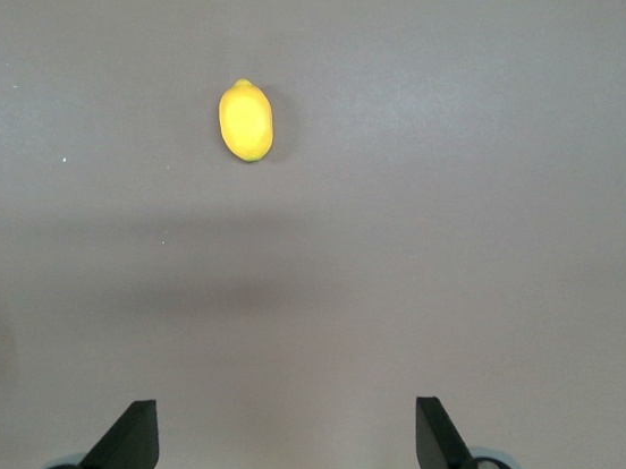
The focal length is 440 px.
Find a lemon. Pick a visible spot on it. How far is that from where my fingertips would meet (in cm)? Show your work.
Where the fingertips would meet: at (287, 406), depth ≈ 16.4 cm
Lemon: at (246, 111), depth ≈ 47.6 cm
Forward = object depth - fingertip depth = 47.6 - 16.4 = 31.2 cm
Right of the fingertips ≈ -6.4 cm
Down from the fingertips ≈ -20.6 cm
Total distance = √(forward² + right² + down²) = √(31.2² + (-6.4)² + (-20.6)²) = 37.9 cm
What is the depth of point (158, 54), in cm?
52.3
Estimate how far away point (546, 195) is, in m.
0.551
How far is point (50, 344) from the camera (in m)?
0.603
